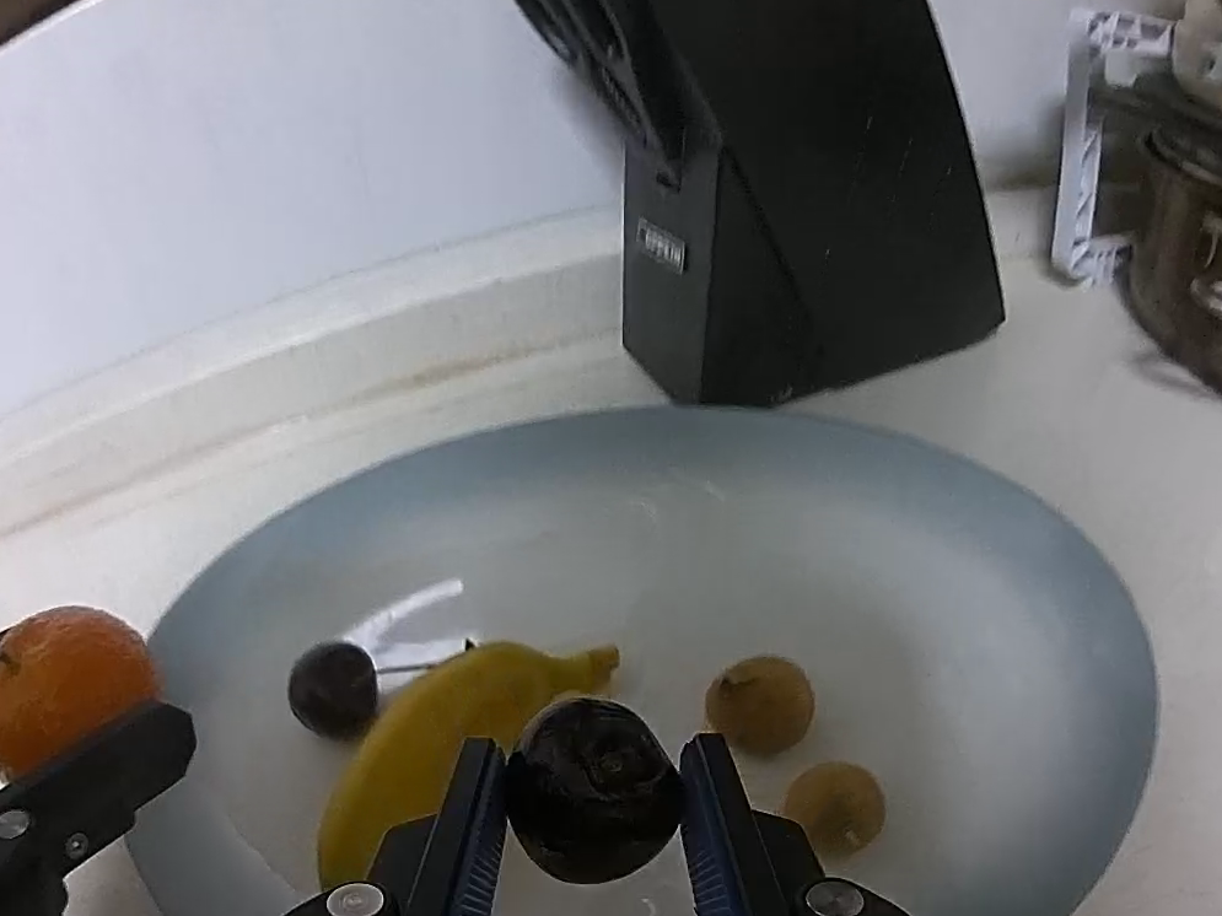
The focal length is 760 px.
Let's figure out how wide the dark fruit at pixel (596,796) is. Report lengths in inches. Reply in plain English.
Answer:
In reality, the dark fruit at pixel (596,796) is 1.1 inches wide.
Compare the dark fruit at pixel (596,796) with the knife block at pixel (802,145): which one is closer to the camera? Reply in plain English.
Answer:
When the dark fruit at pixel (596,796) and the knife block at pixel (802,145) are compared by distance to the camera, the closer is the dark fruit.
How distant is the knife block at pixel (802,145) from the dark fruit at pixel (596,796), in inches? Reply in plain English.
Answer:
The distance separating the dark fruit at pixel (596,796) and the knife block at pixel (802,145) is roughly 8.9 inches.
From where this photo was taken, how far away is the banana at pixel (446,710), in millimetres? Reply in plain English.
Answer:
The camera sees the banana at pixel (446,710) at a depth of 185 millimetres.
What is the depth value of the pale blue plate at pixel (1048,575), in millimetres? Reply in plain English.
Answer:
The estimated depth of the pale blue plate at pixel (1048,575) from the camera is 197 millimetres.
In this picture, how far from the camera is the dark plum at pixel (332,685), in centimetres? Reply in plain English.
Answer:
The dark plum at pixel (332,685) appears at a camera distance of 20.4 centimetres.
